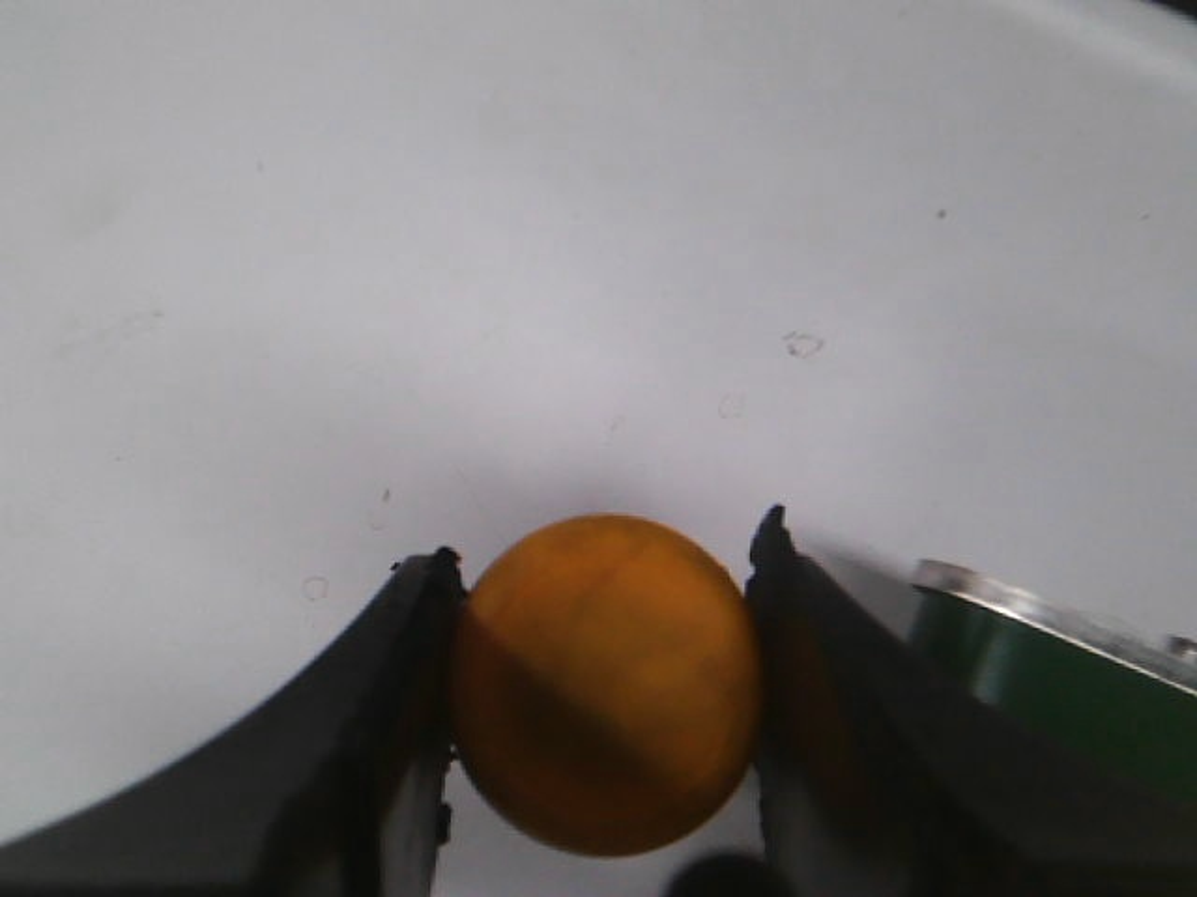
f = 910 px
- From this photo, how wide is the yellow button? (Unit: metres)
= 0.037
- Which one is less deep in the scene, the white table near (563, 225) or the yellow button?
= yellow button
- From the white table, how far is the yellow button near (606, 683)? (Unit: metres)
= 0.139
